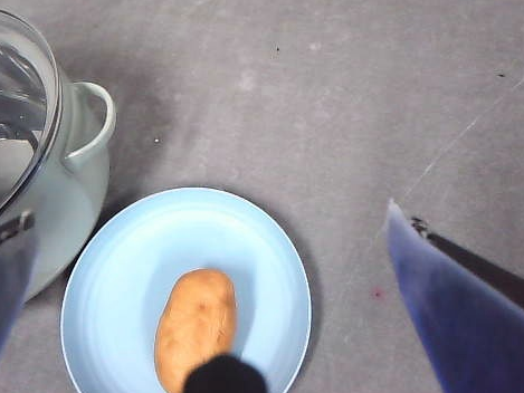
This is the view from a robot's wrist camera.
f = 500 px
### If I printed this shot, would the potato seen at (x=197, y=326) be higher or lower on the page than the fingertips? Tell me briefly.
In the shot, the potato seen at (x=197, y=326) appears lower than the fingertips.

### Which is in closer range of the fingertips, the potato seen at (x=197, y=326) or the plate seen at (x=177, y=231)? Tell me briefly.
That would be the potato.

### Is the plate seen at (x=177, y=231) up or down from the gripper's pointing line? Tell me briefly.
It's down in the gripper's frame.

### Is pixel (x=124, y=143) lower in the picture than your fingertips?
No.

